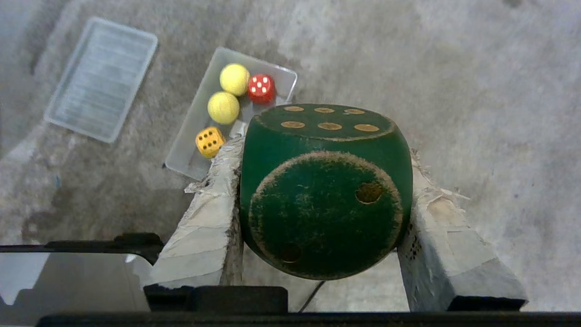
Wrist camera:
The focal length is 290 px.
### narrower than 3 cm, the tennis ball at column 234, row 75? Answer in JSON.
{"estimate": false}

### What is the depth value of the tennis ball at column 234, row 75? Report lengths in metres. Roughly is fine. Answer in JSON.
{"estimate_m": 0.60}

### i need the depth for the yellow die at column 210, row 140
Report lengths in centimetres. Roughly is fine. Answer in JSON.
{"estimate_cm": 59}

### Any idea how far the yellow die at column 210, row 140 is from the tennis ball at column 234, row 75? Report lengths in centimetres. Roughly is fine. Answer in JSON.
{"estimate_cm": 14}

